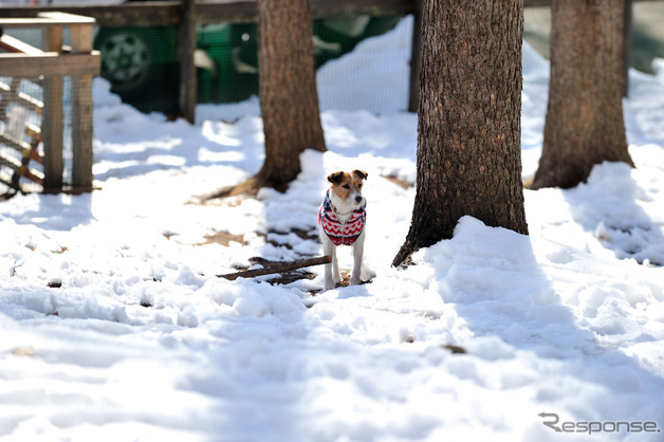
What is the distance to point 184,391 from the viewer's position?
8.34m

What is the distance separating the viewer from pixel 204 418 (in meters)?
7.91

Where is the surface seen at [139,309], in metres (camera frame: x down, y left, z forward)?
(0.52, 1.13, 10.46)

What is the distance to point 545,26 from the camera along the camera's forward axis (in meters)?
28.0

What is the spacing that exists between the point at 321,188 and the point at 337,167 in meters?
0.53

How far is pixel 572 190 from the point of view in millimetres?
17450

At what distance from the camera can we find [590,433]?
775 cm

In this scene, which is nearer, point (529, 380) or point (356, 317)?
point (529, 380)

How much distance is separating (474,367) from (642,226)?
7486mm

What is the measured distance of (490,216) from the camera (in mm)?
12178

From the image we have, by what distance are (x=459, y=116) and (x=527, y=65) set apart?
16786mm

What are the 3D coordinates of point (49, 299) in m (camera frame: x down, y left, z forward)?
(0.46, 1.64, 10.35)

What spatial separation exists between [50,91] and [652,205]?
582 cm

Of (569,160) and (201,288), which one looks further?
(569,160)

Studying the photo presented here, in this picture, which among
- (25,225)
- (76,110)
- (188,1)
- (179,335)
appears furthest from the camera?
(188,1)

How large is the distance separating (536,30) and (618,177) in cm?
1085

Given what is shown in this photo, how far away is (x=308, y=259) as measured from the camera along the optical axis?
40.9ft

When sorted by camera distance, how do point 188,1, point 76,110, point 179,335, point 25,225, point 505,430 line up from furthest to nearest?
1. point 188,1
2. point 76,110
3. point 25,225
4. point 179,335
5. point 505,430

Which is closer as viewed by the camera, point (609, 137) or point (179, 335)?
point (179, 335)

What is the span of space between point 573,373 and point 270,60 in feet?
34.3

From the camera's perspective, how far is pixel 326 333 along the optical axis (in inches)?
388

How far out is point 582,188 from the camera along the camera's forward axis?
17.5 metres

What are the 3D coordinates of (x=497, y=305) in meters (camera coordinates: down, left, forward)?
(0.49, -0.97, 10.49)
